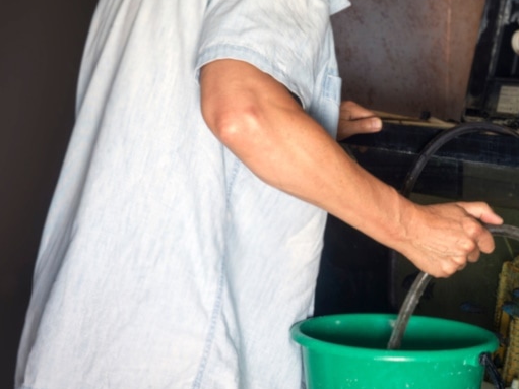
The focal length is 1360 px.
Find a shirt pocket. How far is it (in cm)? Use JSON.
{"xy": [328, 103], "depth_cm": 191.7}
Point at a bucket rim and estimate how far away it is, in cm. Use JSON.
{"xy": [396, 353], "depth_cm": 183.2}
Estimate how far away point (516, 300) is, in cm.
220.0
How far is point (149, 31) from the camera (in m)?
1.78
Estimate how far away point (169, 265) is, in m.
1.77
